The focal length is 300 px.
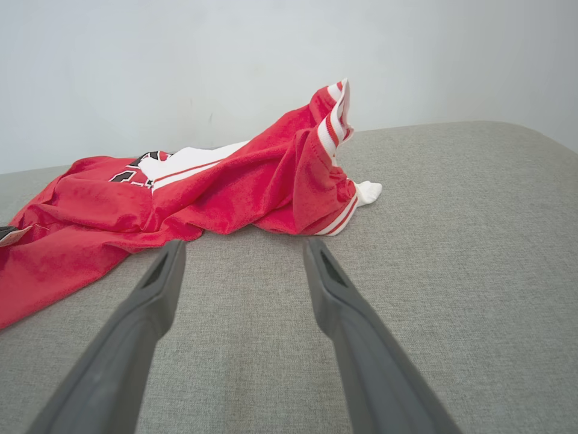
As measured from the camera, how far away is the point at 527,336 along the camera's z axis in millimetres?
181

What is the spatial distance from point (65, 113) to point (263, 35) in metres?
0.439

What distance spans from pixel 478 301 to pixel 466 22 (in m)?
0.537

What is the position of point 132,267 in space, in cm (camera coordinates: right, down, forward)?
(-13.5, 4.3, 23.8)

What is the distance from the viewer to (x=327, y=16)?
52.5cm

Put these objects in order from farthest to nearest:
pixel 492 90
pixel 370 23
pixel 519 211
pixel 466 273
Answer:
pixel 492 90 > pixel 370 23 > pixel 519 211 > pixel 466 273

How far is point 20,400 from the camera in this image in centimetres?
16.1

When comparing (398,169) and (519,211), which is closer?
(519,211)

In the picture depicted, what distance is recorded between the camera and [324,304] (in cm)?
8.6

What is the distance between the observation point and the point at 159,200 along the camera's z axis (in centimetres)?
26.1

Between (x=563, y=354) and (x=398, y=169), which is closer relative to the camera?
(x=563, y=354)

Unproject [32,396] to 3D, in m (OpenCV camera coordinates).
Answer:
(-0.169, 0.118, 0.162)

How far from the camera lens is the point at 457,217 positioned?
0.870ft

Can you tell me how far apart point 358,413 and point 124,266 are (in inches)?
9.33

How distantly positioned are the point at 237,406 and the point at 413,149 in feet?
1.120

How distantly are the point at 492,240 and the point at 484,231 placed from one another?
0.011 m

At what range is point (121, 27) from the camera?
51.2cm

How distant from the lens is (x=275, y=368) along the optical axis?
173 mm

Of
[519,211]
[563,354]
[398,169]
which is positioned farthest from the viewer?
[398,169]

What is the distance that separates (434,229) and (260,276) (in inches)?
5.83

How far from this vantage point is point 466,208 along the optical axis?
0.903 ft

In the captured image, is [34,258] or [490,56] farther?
[490,56]

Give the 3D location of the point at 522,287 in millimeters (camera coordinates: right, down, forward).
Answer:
(156, 47, 208)
